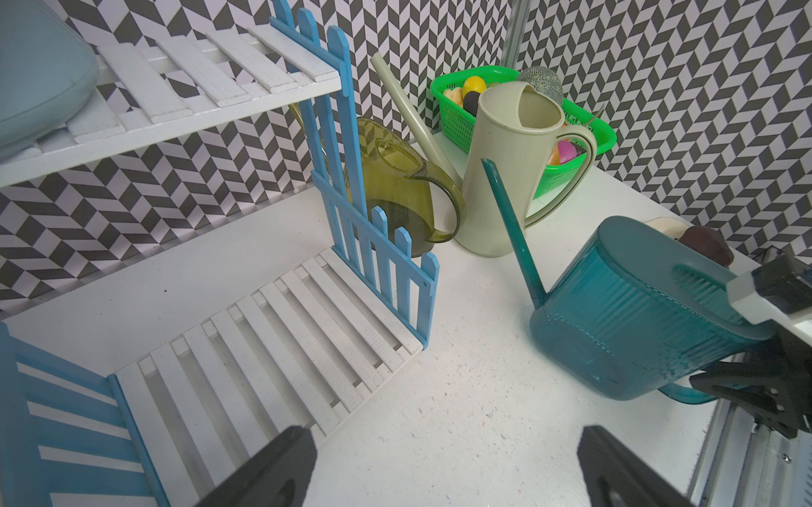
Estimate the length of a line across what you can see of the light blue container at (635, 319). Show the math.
Physical size ≈ 18.6 cm
Edge pixels: (562, 365), (640, 223)
Size in pixels = sqrt((640 - 562)^2 + (365 - 223)^2) = 162 px
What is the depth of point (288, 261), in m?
0.45
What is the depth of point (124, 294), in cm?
39.3
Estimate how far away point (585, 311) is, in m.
0.31
